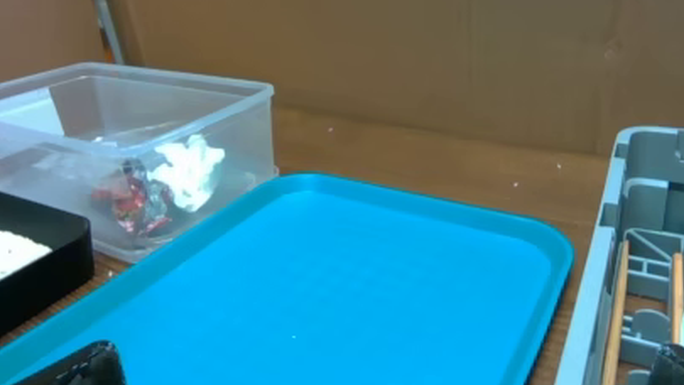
Report the depth value at the teal tray at pixel <304, 326>.
A) 15 inches B) 24 inches
A
Report the depth value at the spot at <396, 70>.
A) 27 inches B) 15 inches C) 8 inches
A
Report the depth value at the spot at <200, 5>.
A) 18 inches B) 63 inches C) 33 inches D) 118 inches
C
Report the depth value at the spot at <98, 2>.
A) 214 inches B) 123 inches C) 70 inches D) 40 inches
D
Report the depth value at the spot at <342, 296>.
A) 27 inches B) 16 inches
B
